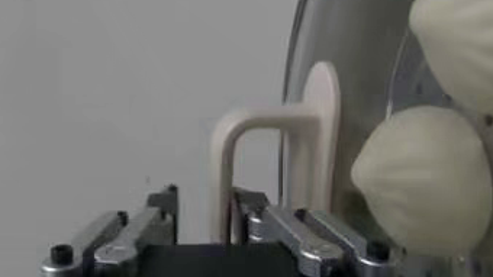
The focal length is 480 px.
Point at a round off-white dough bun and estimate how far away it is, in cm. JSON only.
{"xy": [422, 171], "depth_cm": 22.3}
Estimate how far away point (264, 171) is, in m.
0.540
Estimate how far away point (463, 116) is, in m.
0.238
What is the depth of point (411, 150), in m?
0.232
